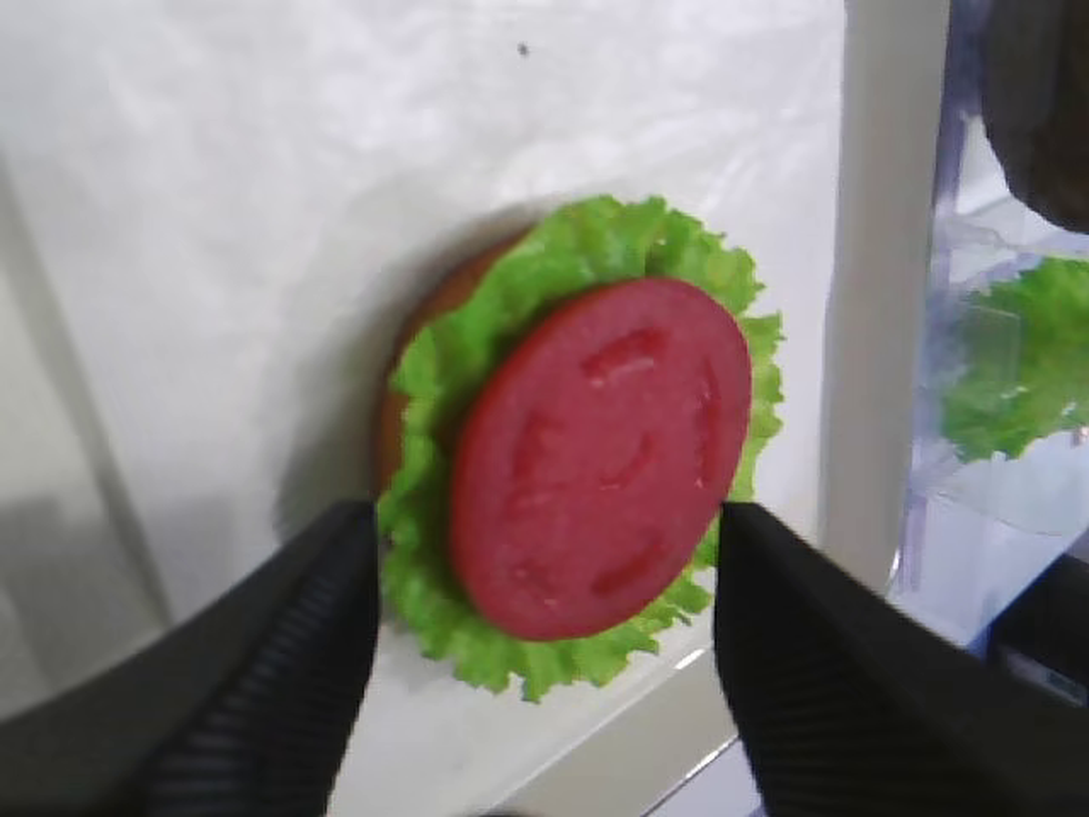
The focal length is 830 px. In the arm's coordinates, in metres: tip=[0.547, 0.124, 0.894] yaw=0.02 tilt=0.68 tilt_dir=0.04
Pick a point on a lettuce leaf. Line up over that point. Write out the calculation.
Lettuce leaf: at (451, 564)
Spot straight below the gripper: (394, 454)
Error right in the image ≈ 0.010 m
Error up in the image ≈ -0.027 m
Image right, in the arm's axes = (cos(yaw), sin(yaw)) = (cos(0.02), sin(0.02)) = (1.000, 0.020)
Image up, in the arm's axes = (-sin(yaw), cos(yaw)) = (-0.020, 1.000)
Move = error right * image right + error up * image up = 0.010 * (1.000, 0.020) + (-0.027) * (-0.020, 1.000) = (0.011, -0.027) m
Goal = tip + move = (0.547, 0.124) + (0.011, -0.027) = (0.558, 0.097) m
Distance to move = sqrt(0.011^2 + (-0.027)^2) = 0.029 m
Lined up already (within 0.02 m)? 0.029 >= 0.02, so no
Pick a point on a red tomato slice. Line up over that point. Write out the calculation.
Red tomato slice: at (596, 450)
Spot straight below the gripper: (394, 454)
Error right in the image ≈ 0.041 m
Error up in the image ≈ -0.008 m
Image right, in the arm's axes = (cos(yaw), sin(yaw)) = (cos(0.02), sin(0.02)) = (1.000, 0.020)
Image up, in the arm's axes = (-sin(yaw), cos(yaw)) = (-0.020, 1.000)
Move = error right * image right + error up * image up = 0.041 * (1.000, 0.020) + (-0.008) * (-0.020, 1.000) = (0.041, -0.007) m
Goal = tip + move = (0.547, 0.124) + (0.041, -0.007) = (0.588, 0.117) m
Distance to move = sqrt(0.041^2 + (-0.007)^2) = 0.042 m
Lined up already (within 0.02 m)? 0.042 >= 0.02, so no
